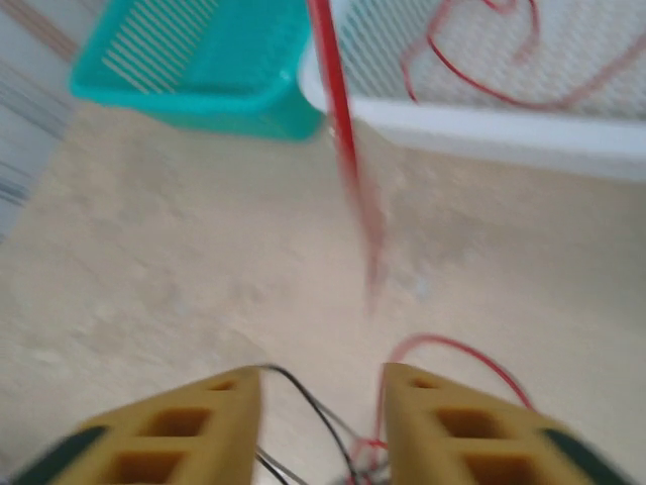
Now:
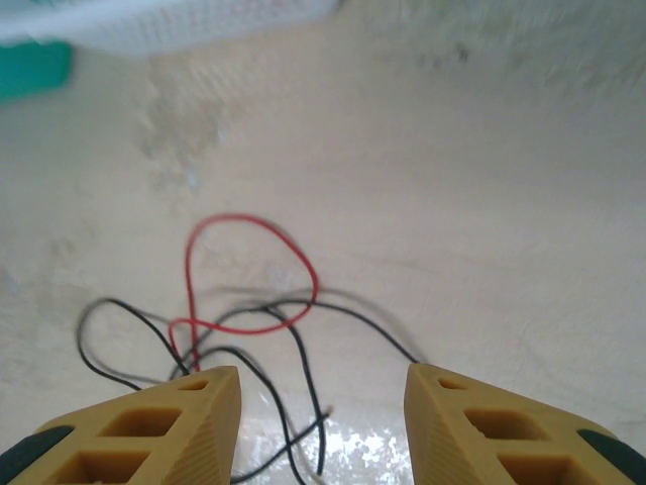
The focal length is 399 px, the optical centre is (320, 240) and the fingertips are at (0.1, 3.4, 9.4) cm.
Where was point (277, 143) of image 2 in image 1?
[536, 289]
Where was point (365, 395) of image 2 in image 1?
out of view
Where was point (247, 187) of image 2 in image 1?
[487, 321]
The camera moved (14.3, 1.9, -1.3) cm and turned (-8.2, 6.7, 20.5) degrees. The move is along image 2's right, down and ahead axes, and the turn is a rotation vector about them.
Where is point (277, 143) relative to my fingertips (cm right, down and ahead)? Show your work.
Match in image 1: (536, 289)
Lens distortion: small
With the camera's turn undone = (536, 289) rotated by (8.2, -6.7, -20.5) degrees = (474, 165)
Parallax in x = 474 - 277 = 197 px
Pixels from centre = 474 - 320 = 154 px
Depth = (focal length × move right - pixels from centre × move ahead) / parallax = (399 × 14.3 - 154 × (-1.3)) / 197 = (5705.7 - (-200.2)) / 197 = 5905.9 / 197 = 30.0 cm
Right of the camera = (x - centre x) × depth / focal length = (277 - 320) × 30.0 / 399 = -3.2 cm
Down from the camera = (y - centre y) × depth / focal length = (143 - 240) × 30.0 / 399 = -7.3 cm
From the fingertips = (right, down, depth) - fingertips = (-3.2, -7.3, 30.0) - (0.1, 3.4, 9.4) = (-3.3, -10.7, 20.6) cm
Between the fingers? no
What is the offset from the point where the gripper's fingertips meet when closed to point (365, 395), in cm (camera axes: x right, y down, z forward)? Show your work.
Match in image 1: out of view, so can't triangulate
Depth ≈ 25.8 cm
Right of the camera = (x - centre x) × depth / focal length = (365 - 320) × 25.8 / 399 = 2.9 cm
Down from the camera = (y - centre y) × depth / focal length = (395 - 240) × 25.8 / 399 = 10.0 cm
From the fingertips = (right, down, depth) - fingertips = (2.9, 10.0, 25.8) - (0.1, 3.4, 9.4) = (2.8, 6.6, 16.4) cm
Between the fingers? no
